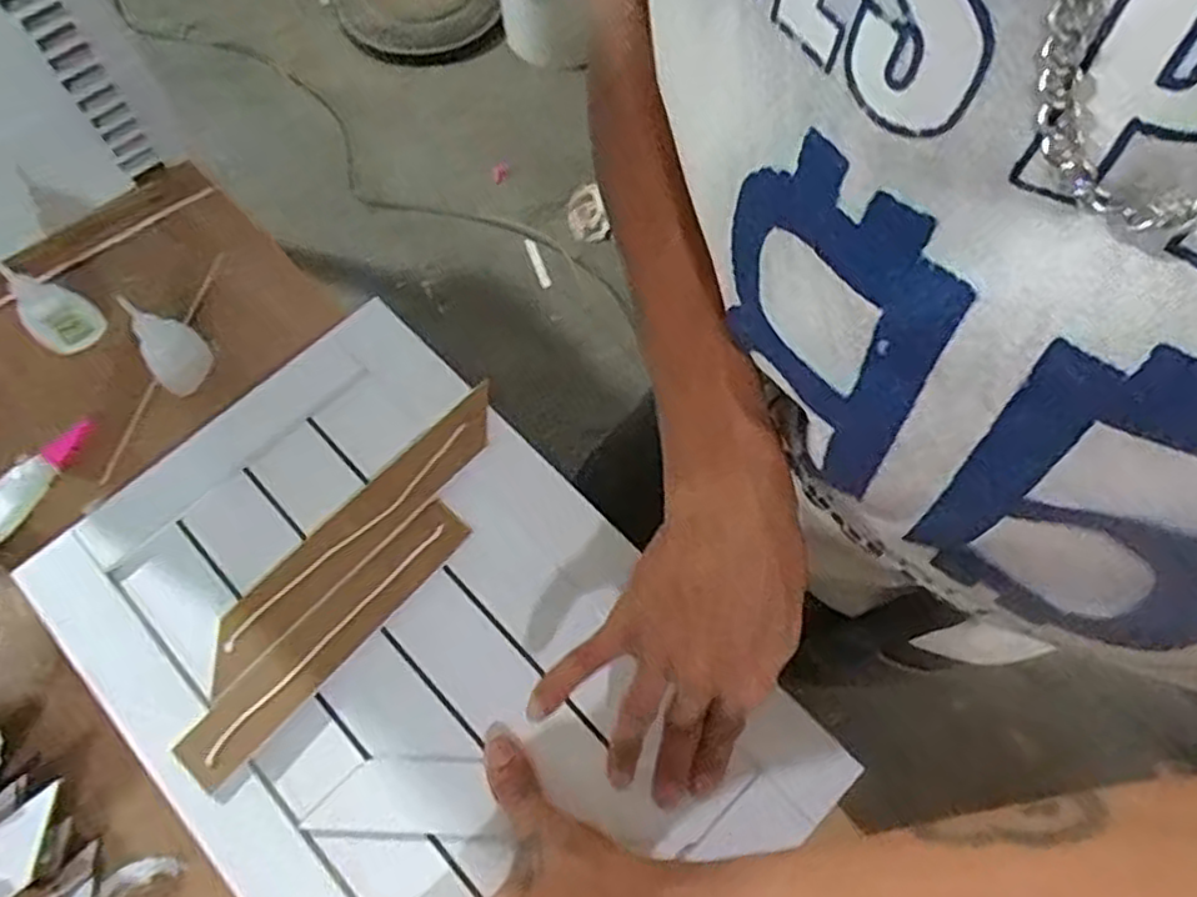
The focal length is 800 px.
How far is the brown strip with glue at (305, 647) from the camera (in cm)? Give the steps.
Endpoints: (450, 510), (189, 772)
Actual span: about 20.9 cm
Apparent span = sqrt((450 - 189)^2 + (772 - 510)^2) = 370 px
Distance = focal length * actual span / apparent span = 800 * 20.9 / 370 = 45.2 cm
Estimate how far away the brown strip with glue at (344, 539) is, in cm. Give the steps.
Endpoints: (215, 661), (487, 412)
Actual span: about 21.6 cm
Apparent span = sqrt((487 - 215)^2 + (661 - 412)^2) = 369 px
Distance = focal length * actual span / apparent span = 800 * 21.6 / 369 = 46.8 cm
